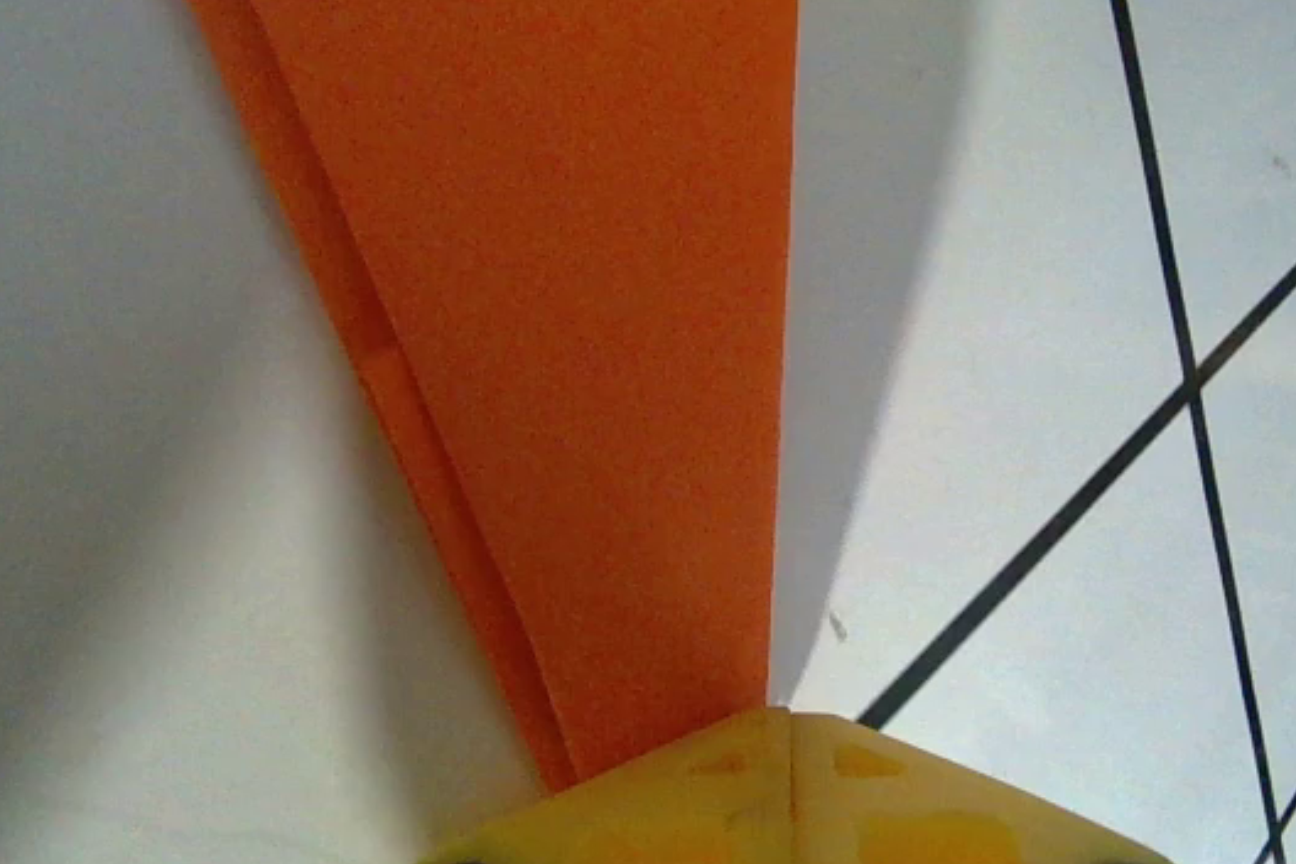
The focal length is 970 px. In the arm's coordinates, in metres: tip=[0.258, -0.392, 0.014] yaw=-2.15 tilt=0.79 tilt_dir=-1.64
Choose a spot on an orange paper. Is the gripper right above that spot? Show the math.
Orange paper: at (501, 38)
Going straight down, the gripper lands at: (753, 749)
Offset right in the image ≈ -0.027 m
Offset up in the image ≈ 0.063 m
Image right, in the arm's axes = (cos(yaw), sin(yaw)) = (cos(-2.15), sin(-2.15)) = (-0.547, -0.837)
Image up, in the arm's axes = (-sin(yaw), cos(yaw)) = (0.837, -0.547)
Move = offset right · image right + offset up · image up = -0.027 · (-0.547, -0.837) + 0.063 · (0.837, -0.547) = (0.068, -0.012) m
New position = tip + move = (0.258, -0.392) + (0.068, -0.012) = (0.326, -0.404) m
Distance to move = √(0.068² + (-0.012)²) = 0.069 m
Lined up (within 0.02 m)? 0.069 ≥ 0.02, so no
